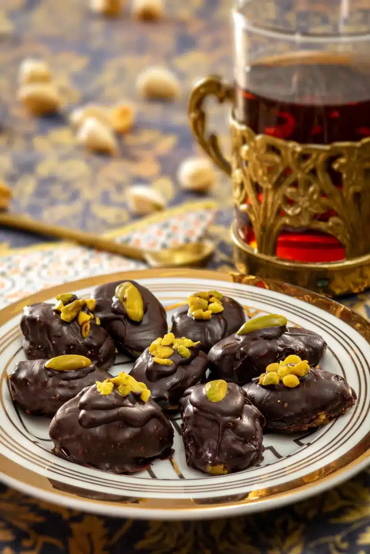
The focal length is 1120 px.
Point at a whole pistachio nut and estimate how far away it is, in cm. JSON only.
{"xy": [262, 323], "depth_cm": 39.5}
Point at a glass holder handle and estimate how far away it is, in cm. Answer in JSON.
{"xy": [201, 116], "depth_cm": 50.6}
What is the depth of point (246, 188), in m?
0.48
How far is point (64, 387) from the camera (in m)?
0.38
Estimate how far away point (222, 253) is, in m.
0.55
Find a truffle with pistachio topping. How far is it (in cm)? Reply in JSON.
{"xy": [112, 427], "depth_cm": 35.5}
